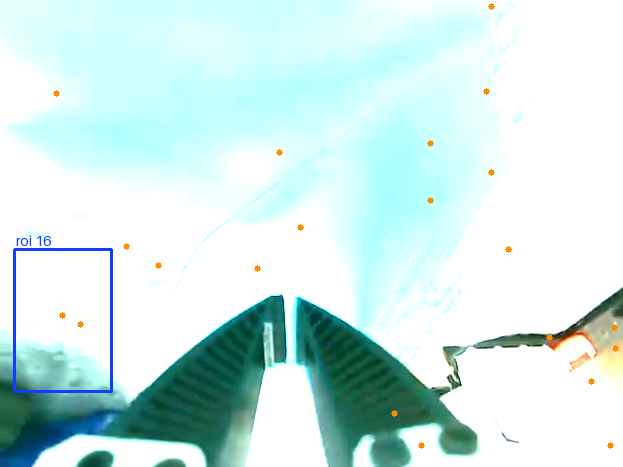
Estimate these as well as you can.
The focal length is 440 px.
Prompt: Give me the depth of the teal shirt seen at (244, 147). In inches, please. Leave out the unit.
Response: 5.4

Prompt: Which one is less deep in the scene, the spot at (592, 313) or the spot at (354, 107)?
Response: spot at (354, 107)

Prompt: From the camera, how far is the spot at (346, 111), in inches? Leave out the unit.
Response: 5.4

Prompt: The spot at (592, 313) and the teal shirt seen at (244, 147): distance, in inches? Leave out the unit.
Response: 7.9

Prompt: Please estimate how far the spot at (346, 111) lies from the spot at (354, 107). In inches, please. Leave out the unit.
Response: 0.1

